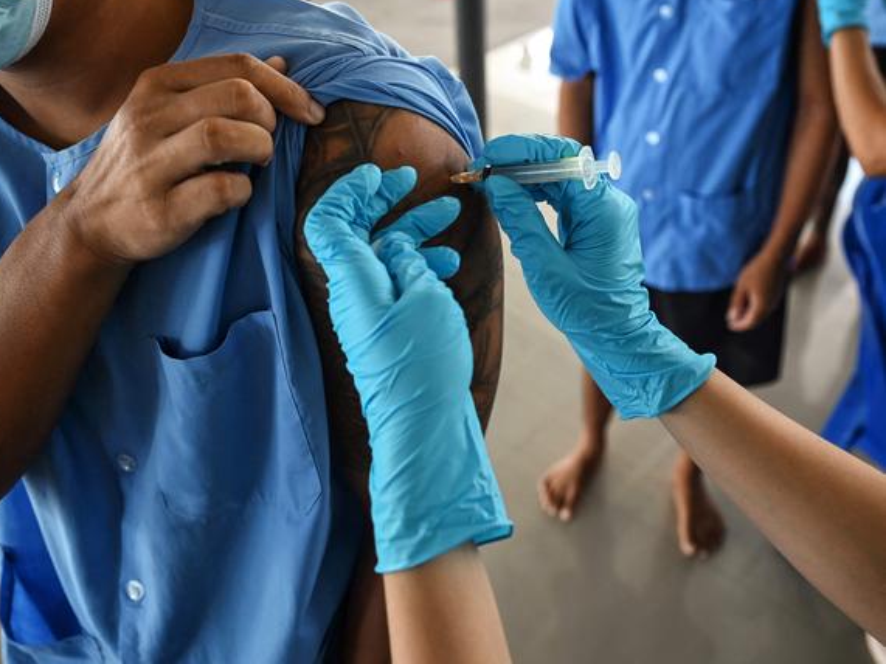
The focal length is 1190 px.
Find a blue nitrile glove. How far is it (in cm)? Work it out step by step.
Position in the image: (407, 366)
Edges: (366, 165), (444, 553)
Apparent size = √((444 − 366)² + (553 − 165)²) = 396 px
Real size ≈ 21.2 cm
Depth = focal length × real size ÷ apparent size = 1190 × 21.2 ÷ 396 = 63.7 cm
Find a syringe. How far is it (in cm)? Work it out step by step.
Position in the image: (551, 171)
Edges: (452, 177), (622, 166)
Apparent size = √((622 − 452)² + (177 − 166)²) = 170 px
Real size ≈ 9.8 cm
Depth = focal length × real size ÷ apparent size = 1190 × 9.8 ÷ 170 = 68.6 cm
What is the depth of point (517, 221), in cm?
70.1
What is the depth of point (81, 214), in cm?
64.0
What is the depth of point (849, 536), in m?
0.655
